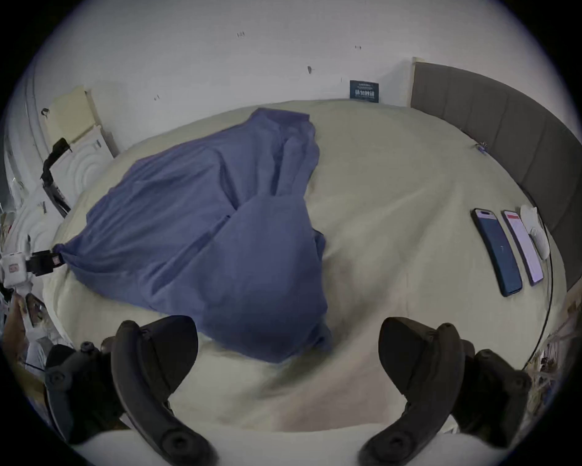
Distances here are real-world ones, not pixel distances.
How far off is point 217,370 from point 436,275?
229mm

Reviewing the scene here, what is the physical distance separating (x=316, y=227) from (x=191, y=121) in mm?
1179

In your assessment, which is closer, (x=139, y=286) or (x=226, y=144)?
(x=139, y=286)

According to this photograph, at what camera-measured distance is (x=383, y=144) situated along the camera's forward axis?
310mm

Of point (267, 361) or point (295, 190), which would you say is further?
point (295, 190)

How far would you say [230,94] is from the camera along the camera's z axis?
2.514 ft

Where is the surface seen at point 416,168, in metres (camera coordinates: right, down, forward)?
(0.224, -0.115, 0.248)

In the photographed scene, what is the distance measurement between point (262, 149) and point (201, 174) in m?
0.120

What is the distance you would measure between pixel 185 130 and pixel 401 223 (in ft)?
3.093

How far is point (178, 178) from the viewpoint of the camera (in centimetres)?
29.0

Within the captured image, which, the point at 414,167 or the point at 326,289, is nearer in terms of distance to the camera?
the point at 326,289

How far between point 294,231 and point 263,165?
0.400 ft

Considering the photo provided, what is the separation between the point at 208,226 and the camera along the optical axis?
8.16 inches

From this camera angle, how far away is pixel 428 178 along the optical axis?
22.9 cm

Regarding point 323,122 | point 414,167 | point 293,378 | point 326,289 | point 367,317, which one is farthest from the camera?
point 323,122

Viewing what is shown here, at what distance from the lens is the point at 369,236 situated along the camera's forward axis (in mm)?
178

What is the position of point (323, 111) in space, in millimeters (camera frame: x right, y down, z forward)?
(113, -422, 511)

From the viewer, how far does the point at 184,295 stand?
182 millimetres

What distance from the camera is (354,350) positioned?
0.112 meters

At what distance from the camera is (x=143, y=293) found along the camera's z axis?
0.505ft

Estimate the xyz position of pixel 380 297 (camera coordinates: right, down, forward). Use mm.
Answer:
(79, 57, 136)

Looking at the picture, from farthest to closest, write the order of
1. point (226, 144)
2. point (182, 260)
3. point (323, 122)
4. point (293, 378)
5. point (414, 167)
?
point (323, 122) > point (226, 144) > point (414, 167) > point (182, 260) > point (293, 378)

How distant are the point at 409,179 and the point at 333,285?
0.216 metres
